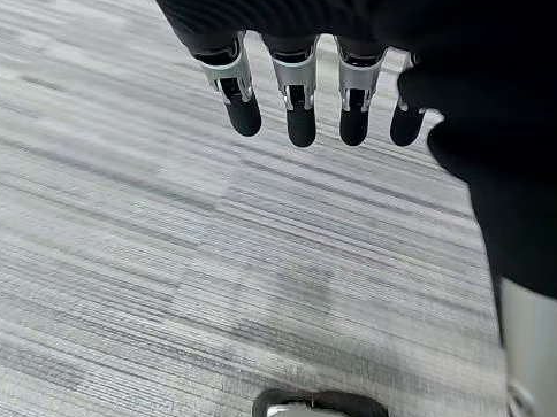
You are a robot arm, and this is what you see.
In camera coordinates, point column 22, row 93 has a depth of 69.2 centimeters.
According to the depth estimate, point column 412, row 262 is 54.9 centimeters from the camera.
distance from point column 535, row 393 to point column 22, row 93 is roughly 83.2 centimeters
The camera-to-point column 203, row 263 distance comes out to 56.6 centimeters.
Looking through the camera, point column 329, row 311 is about 53.0 centimeters away.
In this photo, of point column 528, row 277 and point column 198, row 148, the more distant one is point column 198, row 148.
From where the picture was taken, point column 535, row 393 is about 6.8 centimeters away.
